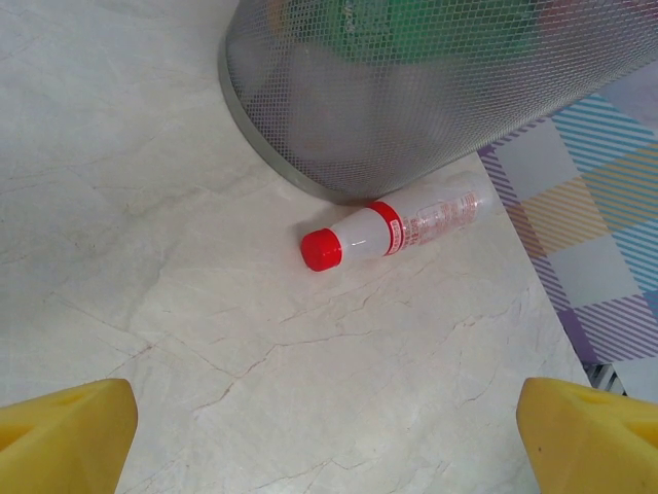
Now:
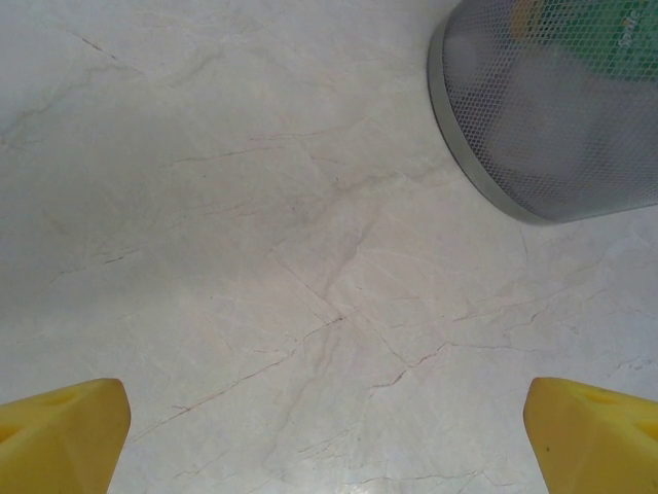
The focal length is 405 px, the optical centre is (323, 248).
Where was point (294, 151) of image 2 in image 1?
[70, 184]
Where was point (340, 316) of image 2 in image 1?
[149, 345]
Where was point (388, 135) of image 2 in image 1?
[183, 152]
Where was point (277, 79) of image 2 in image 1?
[37, 110]
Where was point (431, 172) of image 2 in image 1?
[238, 181]
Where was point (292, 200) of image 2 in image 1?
[73, 235]
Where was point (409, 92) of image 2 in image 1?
[204, 106]
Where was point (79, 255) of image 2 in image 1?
out of view
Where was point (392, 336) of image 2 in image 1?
[213, 352]
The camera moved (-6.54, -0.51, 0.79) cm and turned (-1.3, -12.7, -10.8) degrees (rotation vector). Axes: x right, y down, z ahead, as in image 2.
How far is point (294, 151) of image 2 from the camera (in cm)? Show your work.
Match in image 1: (70, 184)
Lens distortion: small
Corrected for the turn = (70, 184) rotated by (1.3, 12.7, 10.8) degrees = (195, 147)
Shift in x = 195 − 294 = -99 px
Pixels from centre = 195 − 323 = -128 px
Depth = (focal length × move right − pixels from centre × move ahead) ÷ shift = (405 × (-6.54) − (-128) × 0.79) ÷ (-99) = (-2648.7 − (-101.12)) ÷ (-99) = -2547.58 ÷ (-99) = 25.7 cm
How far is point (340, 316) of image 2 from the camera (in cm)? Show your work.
Match in image 1: (149, 345)
Lens distortion: small
Corrected for the turn = (149, 345) rotated by (1.3, 12.7, 10.8) degrees = (235, 305)
Shift in x = 235 − 340 = -105 px
Pixels from centre = 235 − 323 = -88 px
Depth = (focal length × move right − pixels from centre × move ahead) ÷ shift = (405 × (-6.54) − (-88) × 0.79) ÷ (-105) = (-2648.7 − (-69.52)) ÷ (-105) = -2579.18 ÷ (-105) = 24.6 cm
